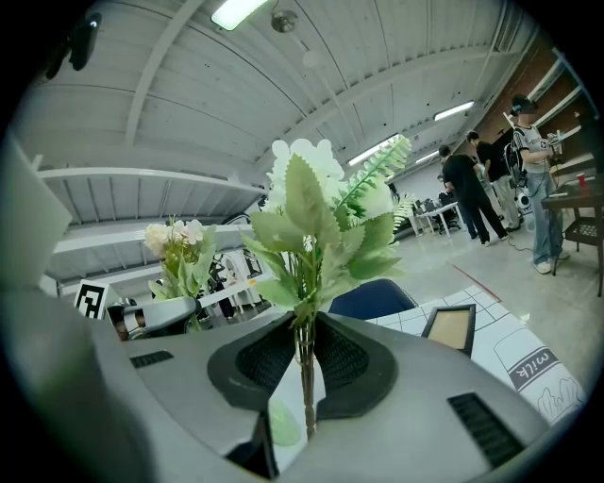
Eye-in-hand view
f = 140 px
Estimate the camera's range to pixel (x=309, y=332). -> about 0.09 meters
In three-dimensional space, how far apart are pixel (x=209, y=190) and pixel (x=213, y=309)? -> about 4.45 meters
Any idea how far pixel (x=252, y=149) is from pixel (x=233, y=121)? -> about 0.62 meters
